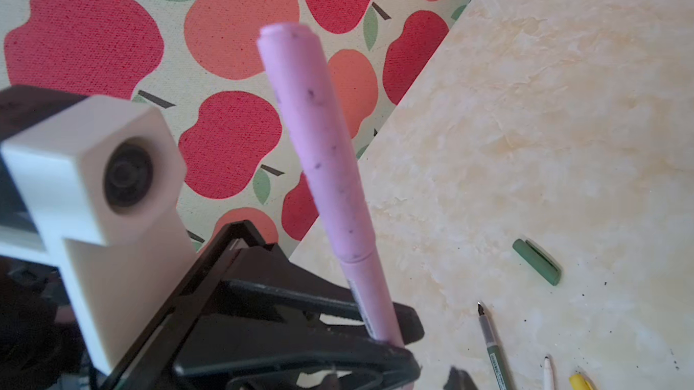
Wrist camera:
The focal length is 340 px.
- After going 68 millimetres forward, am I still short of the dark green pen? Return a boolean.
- True
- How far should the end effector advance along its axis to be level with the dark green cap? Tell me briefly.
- It's 223 millimetres.
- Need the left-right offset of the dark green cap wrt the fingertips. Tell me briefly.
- Close to 152 millimetres right.
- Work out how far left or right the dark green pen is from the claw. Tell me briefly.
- It's 106 millimetres right.
